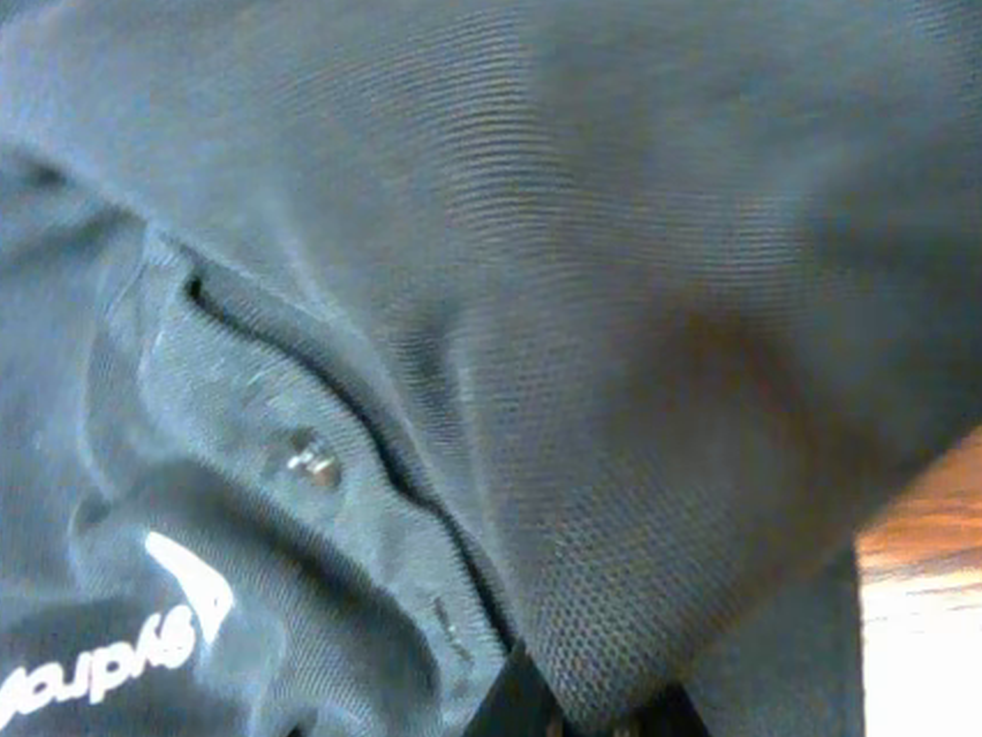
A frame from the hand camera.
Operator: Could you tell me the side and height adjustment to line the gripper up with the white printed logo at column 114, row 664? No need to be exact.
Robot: left by 95 mm, down by 43 mm
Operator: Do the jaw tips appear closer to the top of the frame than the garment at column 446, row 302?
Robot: no
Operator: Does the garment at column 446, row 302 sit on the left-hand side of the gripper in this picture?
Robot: yes
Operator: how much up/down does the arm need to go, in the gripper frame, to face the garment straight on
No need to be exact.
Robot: up by 36 mm
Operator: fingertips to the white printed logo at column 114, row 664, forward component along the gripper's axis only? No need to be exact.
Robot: approx. 40 mm
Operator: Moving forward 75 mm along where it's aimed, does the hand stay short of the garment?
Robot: no
